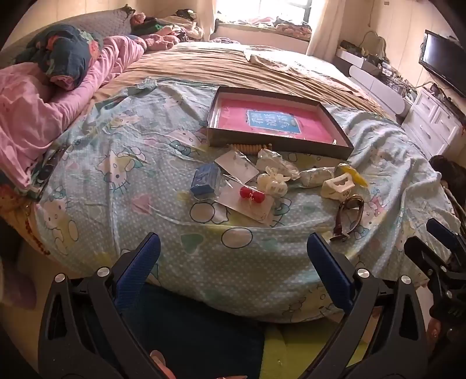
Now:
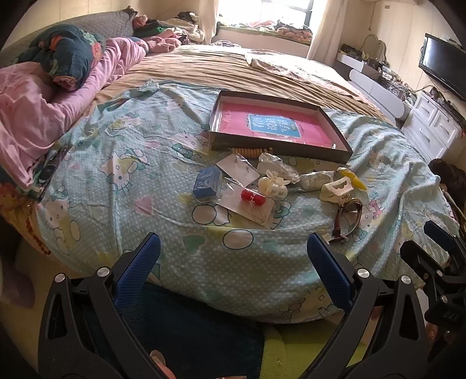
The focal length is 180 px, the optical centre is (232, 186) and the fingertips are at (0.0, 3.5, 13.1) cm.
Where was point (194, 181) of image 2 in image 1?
[192, 178]
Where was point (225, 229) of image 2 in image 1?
[224, 228]
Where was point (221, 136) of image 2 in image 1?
[220, 133]
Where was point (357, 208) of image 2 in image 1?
[359, 205]
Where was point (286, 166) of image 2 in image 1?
[286, 162]
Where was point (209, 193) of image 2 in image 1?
[207, 190]
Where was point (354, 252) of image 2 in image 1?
[355, 251]
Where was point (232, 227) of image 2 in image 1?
[231, 225]
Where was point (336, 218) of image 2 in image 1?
[337, 215]
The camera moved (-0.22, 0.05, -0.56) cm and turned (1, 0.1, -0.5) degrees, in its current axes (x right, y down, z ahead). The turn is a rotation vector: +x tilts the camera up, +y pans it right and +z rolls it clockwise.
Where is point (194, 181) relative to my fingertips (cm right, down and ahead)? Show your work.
Match in image 1: (192, 178)
Lens distortion: small
Without the rotation = (192, 178) rotated by (-1, -0.1, 0.5) degrees = (192, 181)
Parallax in x = 192 - 194 = -2 px, too small to triangulate
Estimated depth: about 26.8 cm
Right of the camera = (x - centre x) * depth / focal length = (194 - 232) * 26.8 / 180 = -5.7 cm
Down from the camera = (y - centre y) * depth / focal length = (181 - 186) * 26.8 / 180 = -0.7 cm
From the fingertips = (right, down, depth) - fingertips = (-5.7, -0.7, 26.8) - (0.0, 3.5, 13.1) = (-5.7, -4.2, 13.7) cm
Between the fingers? no
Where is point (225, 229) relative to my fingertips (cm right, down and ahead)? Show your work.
Match in image 1: (224, 228)
Lens distortion: small
Without the rotation = (224, 228) rotated by (-1, -0.1, 0.5) degrees = (223, 231)
Parallax in x = 223 - 225 = -2 px, too small to triangulate
Estimated depth: about 21.5 cm
Right of the camera: about -0.9 cm
Down from the camera: about 5.3 cm
From the fingertips = (right, down, depth) - fingertips = (-0.9, 5.3, 21.5) - (0.0, 3.5, 13.1) = (-0.9, 1.8, 8.4) cm
Between the fingers? no
